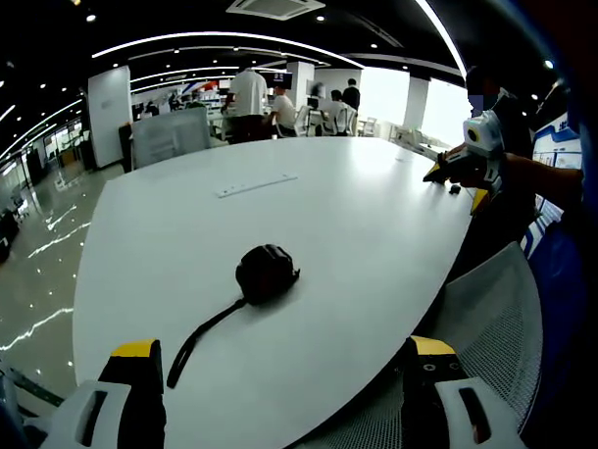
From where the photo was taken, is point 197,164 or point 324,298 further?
point 197,164

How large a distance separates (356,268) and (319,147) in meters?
0.904

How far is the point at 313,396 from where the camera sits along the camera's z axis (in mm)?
191

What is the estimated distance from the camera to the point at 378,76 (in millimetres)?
4308

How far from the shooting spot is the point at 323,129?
3.622m

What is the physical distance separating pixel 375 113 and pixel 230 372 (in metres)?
5.816

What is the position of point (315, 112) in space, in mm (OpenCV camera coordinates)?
(341, -2281, 3781)

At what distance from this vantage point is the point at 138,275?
1.002ft

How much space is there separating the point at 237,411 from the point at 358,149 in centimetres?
135.2

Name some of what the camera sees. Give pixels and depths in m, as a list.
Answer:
- tape measure [267,273]: 0.284 m

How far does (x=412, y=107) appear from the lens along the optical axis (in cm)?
402.6

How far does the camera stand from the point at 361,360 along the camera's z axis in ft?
0.769

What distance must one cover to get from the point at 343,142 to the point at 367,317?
128.9 centimetres

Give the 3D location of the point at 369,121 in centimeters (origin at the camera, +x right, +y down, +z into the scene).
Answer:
(176.3, -261.7, 456.5)

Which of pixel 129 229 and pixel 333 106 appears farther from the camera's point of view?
pixel 333 106

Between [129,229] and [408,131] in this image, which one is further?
[408,131]

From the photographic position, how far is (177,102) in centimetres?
459.6

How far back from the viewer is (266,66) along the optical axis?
5.483m
